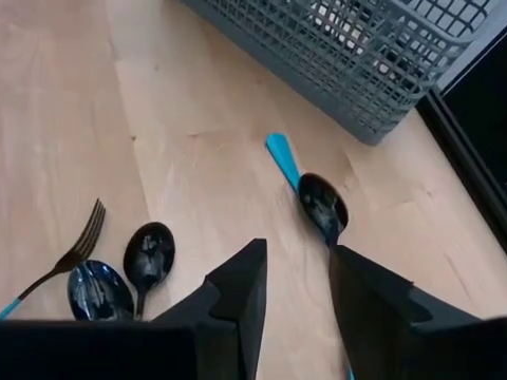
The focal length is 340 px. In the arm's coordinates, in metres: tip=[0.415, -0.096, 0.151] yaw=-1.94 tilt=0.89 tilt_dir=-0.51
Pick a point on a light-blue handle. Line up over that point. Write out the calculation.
Light-blue handle: pixel (277, 140)
Going straight down, the gripper lands at: (247, 325)
Gap right in the picture ≈ 0.022 m
Gap up in the picture ≈ 0.162 m
Picture right, in the arm's axes = (cos(yaw), sin(yaw)) = (cos(-1.94), sin(-1.94)) = (-0.361, -0.933)
Picture up, in the arm's axes = (-sin(yaw), cos(yaw)) = (0.933, -0.361)
Move = gap right × picture right + gap up × picture up = 0.022 × (-0.361, -0.933) + 0.162 × (0.933, -0.361) = (0.143, -0.079) m
Goal = tip + move = (0.415, -0.096) + (0.143, -0.079) = (0.558, -0.175) m
Length of the move = √(0.143² + (-0.079)²) = 0.163 m
Lined up before moving (within 0.02 m)? 0.163 ≥ 0.02, so no
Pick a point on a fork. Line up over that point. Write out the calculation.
Fork: pixel (79, 252)
Going straight down, the gripper lands at: (247, 325)
Gap right in the picture ≈ -0.122 m
Gap up in the picture ≈ 0.044 m
Picture right, in the arm's axes = (cos(yaw), sin(yaw)) = (cos(-1.94), sin(-1.94)) = (-0.361, -0.933)
Picture up, in the arm's axes = (-sin(yaw), cos(yaw)) = (0.933, -0.361)
Move = gap right × picture right + gap up × picture up = -0.122 × (-0.361, -0.933) + 0.044 × (0.933, -0.361) = (0.085, 0.098) m
Goal = tip + move = (0.415, -0.096) + (0.085, 0.098) = (0.500, 0.002) m
Length of the move = √(0.085² + 0.098²) = 0.130 m
Lined up before moving (within 0.02 m)? 0.130 ≥ 0.02, so no
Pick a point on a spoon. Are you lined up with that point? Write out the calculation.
Spoon: pixel (150, 251)
Going straight down, the gripper lands at: (247, 325)
Gap right in the picture ≈ -0.072 m
Gap up in the picture ≈ 0.045 m
Picture right, in the arm's axes = (cos(yaw), sin(yaw)) = (cos(-1.94), sin(-1.94)) = (-0.361, -0.933)
Picture up, in the arm's axes = (-sin(yaw), cos(yaw)) = (0.933, -0.361)
Move = gap right × picture right + gap up × picture up = -0.072 × (-0.361, -0.933) + 0.045 × (0.933, -0.361) = (0.068, 0.051) m
Goal = tip + move = (0.415, -0.096) + (0.068, 0.051) = (0.483, -0.045) m
Length of the move = √(0.068² + 0.051²) = 0.085 m
Lined up (within 0.02 m)? 0.085 ≥ 0.02, so no
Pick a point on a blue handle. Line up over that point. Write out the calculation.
Blue handle: pixel (11, 306)
Going straight down, the gripper lands at: (247, 325)
Gap right in the picture ≈ -0.154 m
Gap up in the picture ≈ 0.006 m
Picture right, in the arm's axes = (cos(yaw), sin(yaw)) = (cos(-1.94), sin(-1.94)) = (-0.361, -0.933)
Picture up, in the arm's axes = (-sin(yaw), cos(yaw)) = (0.933, -0.361)
Move = gap right × picture right + gap up × picture up = -0.154 × (-0.361, -0.933) + 0.006 × (0.933, -0.361) = (0.061, 0.142) m
Goal = tip + move = (0.415, -0.096) + (0.061, 0.142) = (0.476, 0.046) m
Length of the move = √(0.061² + 0.142²) = 0.155 m
Lined up before moving (within 0.02 m)? 0.155 ≥ 0.02, so no
